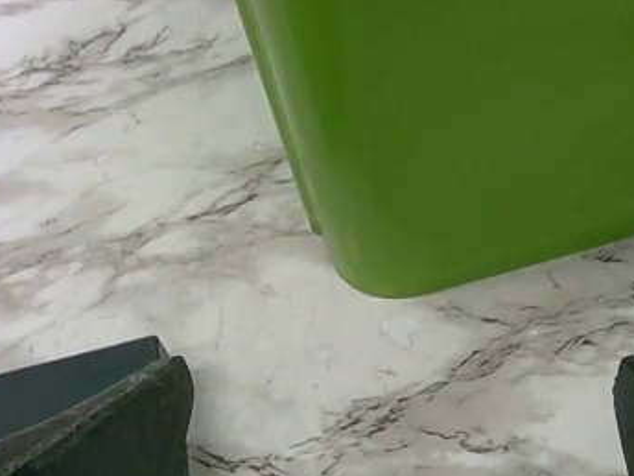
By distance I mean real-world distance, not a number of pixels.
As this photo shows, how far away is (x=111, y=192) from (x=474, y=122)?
187mm

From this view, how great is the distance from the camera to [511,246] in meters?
0.26

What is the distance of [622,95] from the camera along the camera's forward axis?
21.6 cm

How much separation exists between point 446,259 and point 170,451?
140 millimetres

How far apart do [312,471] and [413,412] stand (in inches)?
1.52

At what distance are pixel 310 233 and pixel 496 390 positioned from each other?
104mm

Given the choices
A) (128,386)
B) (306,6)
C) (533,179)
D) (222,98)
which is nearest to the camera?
(128,386)

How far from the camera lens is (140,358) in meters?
0.24

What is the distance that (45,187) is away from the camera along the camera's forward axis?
1.142 ft

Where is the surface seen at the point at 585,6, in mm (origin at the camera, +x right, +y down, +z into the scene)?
(72, -62, 188)

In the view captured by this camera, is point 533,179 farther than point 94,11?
No

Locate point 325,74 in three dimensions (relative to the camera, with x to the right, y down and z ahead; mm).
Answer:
(3, -43, 195)

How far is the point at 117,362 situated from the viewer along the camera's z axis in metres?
0.24

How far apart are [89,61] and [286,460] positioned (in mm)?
263

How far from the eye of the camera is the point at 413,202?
23.1 centimetres

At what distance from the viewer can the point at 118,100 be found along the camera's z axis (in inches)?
15.09

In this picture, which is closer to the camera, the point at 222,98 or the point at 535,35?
the point at 535,35

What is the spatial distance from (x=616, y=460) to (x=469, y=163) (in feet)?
0.35

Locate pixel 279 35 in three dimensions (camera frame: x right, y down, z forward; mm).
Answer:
(-9, -52, 194)

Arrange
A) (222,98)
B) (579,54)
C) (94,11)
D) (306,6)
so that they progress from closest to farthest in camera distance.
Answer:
(306,6), (579,54), (222,98), (94,11)

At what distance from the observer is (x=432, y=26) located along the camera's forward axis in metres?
0.18

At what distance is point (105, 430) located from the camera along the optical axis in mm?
116

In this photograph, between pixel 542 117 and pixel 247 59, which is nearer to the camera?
pixel 542 117
